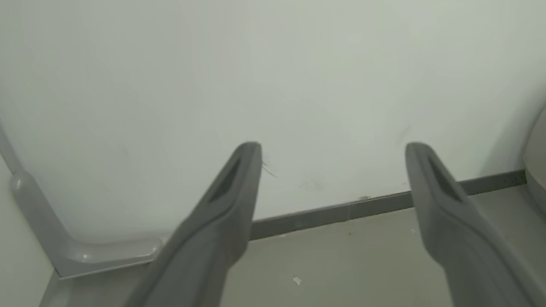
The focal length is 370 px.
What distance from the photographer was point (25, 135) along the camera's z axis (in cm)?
56.9

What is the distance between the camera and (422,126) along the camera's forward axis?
64.6 cm

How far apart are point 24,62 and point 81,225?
287 mm

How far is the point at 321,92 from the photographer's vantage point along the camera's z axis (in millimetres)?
579

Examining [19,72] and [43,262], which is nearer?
[19,72]

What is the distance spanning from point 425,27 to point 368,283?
1.457ft

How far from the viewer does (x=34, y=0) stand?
1.521 feet

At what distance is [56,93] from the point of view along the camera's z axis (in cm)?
53.7

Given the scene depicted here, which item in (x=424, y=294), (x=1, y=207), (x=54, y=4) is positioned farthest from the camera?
(x=424, y=294)

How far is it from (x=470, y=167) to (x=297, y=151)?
1.254 ft

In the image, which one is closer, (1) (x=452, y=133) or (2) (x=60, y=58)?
(2) (x=60, y=58)

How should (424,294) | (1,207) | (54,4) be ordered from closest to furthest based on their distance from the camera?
(54,4), (1,207), (424,294)

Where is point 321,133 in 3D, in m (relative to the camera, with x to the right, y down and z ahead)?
(0.085, -0.034, 0.628)

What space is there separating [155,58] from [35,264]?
344mm

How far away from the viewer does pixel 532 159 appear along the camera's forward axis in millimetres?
648

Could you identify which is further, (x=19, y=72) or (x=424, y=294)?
(x=424, y=294)

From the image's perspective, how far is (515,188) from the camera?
773 mm

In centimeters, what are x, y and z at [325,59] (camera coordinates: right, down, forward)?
(8.0, -14.2, 54.5)

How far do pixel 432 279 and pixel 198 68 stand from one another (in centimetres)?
52.4

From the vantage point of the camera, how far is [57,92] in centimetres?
53.6

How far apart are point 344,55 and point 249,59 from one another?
5.68 inches

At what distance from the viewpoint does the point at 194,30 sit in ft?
1.65

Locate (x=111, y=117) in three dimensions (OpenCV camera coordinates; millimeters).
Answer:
(-227, -54, 568)
